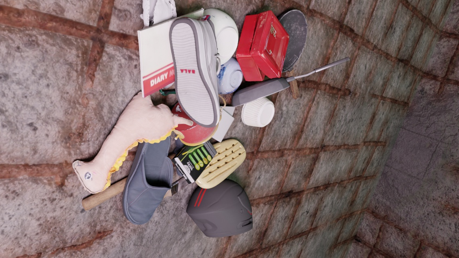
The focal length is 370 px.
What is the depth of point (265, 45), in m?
0.976
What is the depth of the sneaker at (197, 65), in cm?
85.5
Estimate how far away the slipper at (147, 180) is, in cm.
93.0
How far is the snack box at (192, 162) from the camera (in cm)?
102.0
